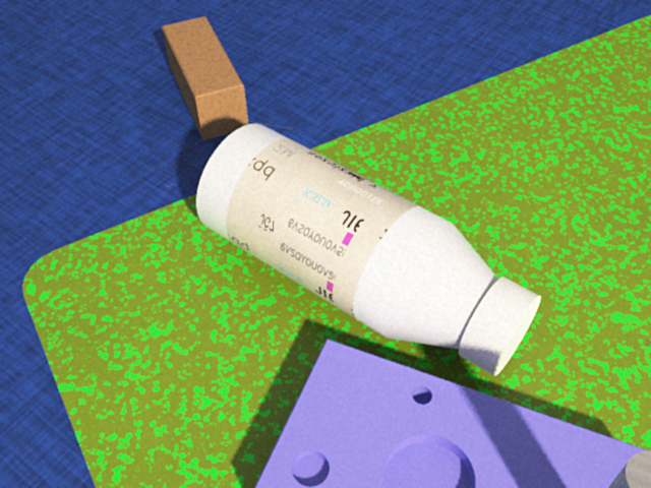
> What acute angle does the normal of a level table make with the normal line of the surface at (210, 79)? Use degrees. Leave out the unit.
0
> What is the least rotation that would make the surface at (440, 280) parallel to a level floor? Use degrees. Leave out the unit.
32
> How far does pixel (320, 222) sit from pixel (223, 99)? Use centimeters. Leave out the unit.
11
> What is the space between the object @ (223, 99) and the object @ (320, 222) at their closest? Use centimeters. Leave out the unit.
4
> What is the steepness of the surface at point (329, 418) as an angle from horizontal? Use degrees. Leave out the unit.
0
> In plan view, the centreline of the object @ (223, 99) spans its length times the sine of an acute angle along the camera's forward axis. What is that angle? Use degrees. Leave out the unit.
68
